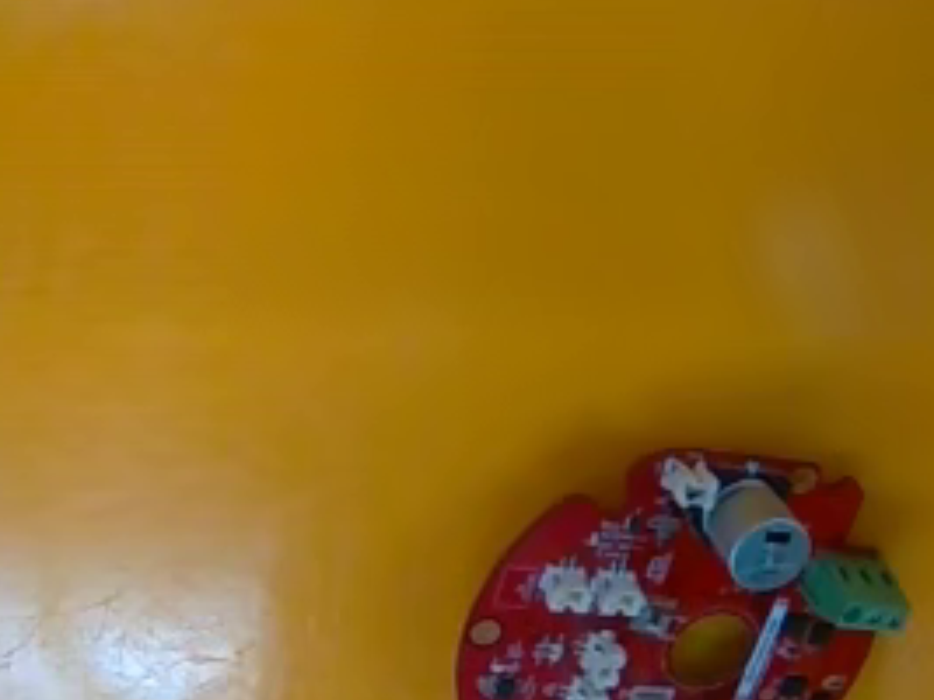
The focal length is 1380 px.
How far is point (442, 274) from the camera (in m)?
0.257
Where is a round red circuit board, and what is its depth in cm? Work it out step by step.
Pixel: (589, 642)
Edges: (467, 630), (865, 630)
Size in pixels = 865 - 467 = 398 px
Physical size: about 8.2 cm
Distance = focal length * physical size / size in pixels = 1380 * 8.2 / 398 = 28.4 cm
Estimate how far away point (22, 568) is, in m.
0.280
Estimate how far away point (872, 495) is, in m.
0.278
